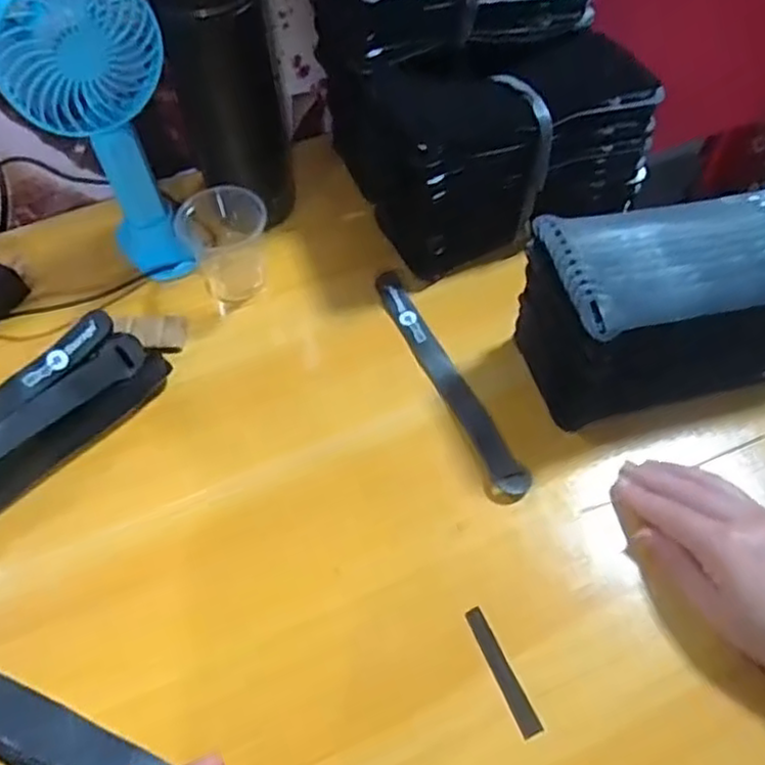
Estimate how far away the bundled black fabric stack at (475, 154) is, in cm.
54.9
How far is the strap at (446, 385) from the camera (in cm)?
48.3
